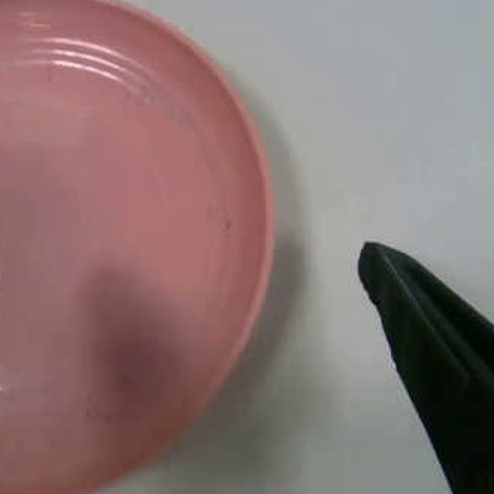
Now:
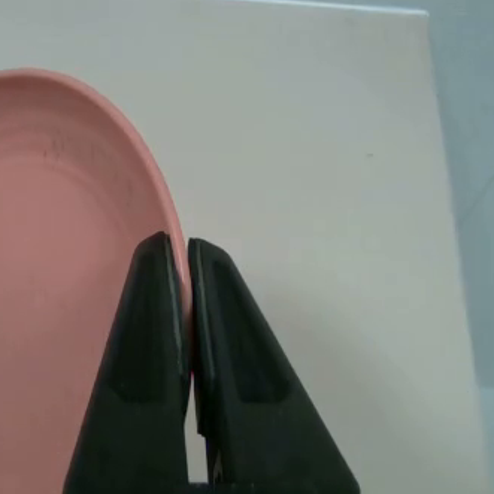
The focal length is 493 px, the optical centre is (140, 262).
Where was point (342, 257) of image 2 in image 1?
[457, 98]
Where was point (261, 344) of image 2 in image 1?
on the gripper
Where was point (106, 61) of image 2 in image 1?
out of view
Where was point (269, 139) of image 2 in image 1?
out of view
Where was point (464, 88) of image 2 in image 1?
out of view
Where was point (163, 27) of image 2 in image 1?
out of view
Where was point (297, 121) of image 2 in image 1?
out of view
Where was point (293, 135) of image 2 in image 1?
out of view
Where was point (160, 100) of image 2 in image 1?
out of view
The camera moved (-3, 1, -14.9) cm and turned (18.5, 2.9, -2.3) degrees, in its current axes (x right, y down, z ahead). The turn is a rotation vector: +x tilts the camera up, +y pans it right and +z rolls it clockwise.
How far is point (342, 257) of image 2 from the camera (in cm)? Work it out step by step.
Same point in image 1: (457, 98)
Lens distortion: small
With the camera's turn undone = (457, 98) rotated by (-18.5, -2.9, 2.3) degrees = (412, 276)
Shift in x = 412 - 342 = 70 px
Pixels from centre = 412 - 140 = 272 px
Depth = (focal length · move right - pixels from centre · move ahead) / shift = (493 · (-3) - 272 · (-14.9)) / 70 = (-1479 - (-4052.8)) / 70 = 2573.8 / 70 = 36.8 cm
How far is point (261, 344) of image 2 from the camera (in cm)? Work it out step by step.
Same point in image 1: it moves with the camera, so can't triangulate
Depth by eye ≈ 9.5 cm
